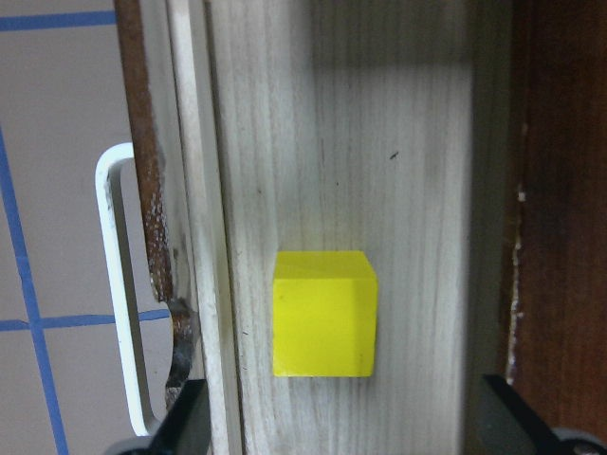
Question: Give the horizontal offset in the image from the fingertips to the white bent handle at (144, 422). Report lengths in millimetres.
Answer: left 100

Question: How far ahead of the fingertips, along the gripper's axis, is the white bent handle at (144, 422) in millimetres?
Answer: 70

